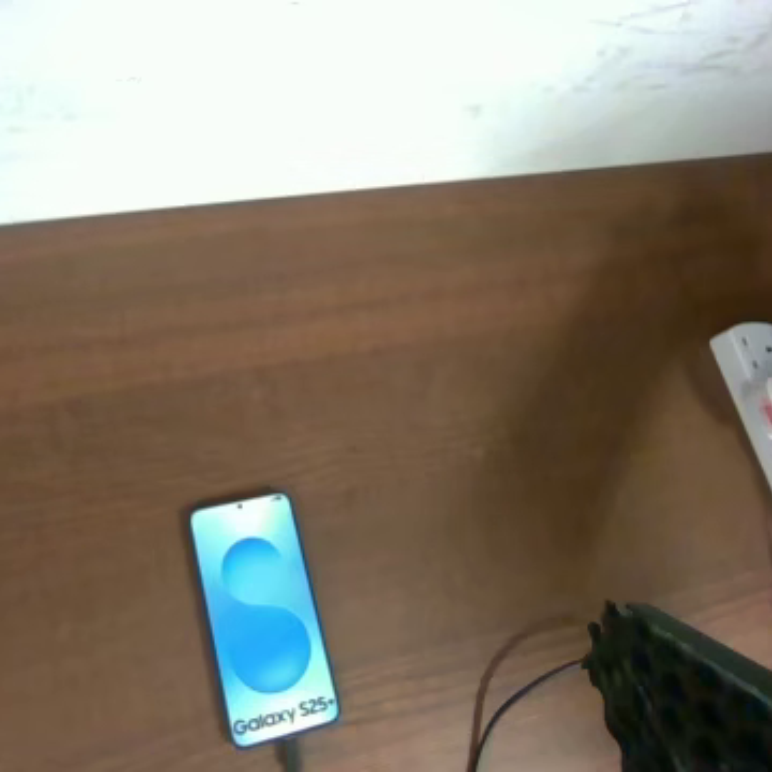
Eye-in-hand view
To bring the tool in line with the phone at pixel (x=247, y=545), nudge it left.
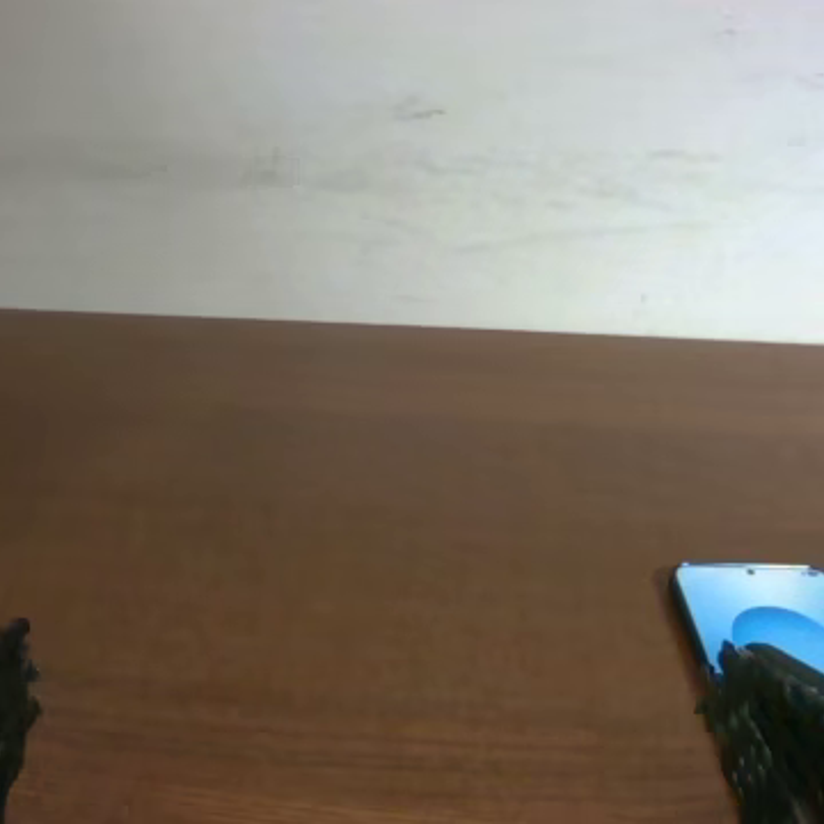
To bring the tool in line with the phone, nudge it right.
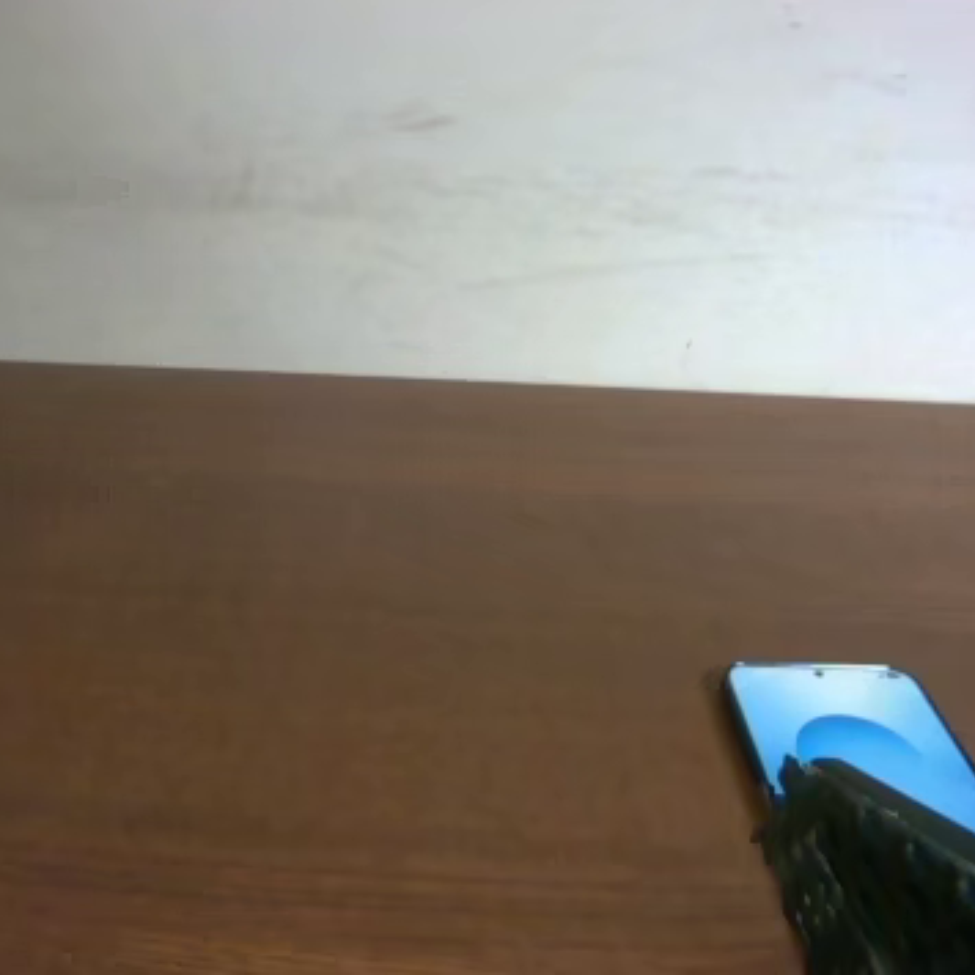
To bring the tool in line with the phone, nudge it right.
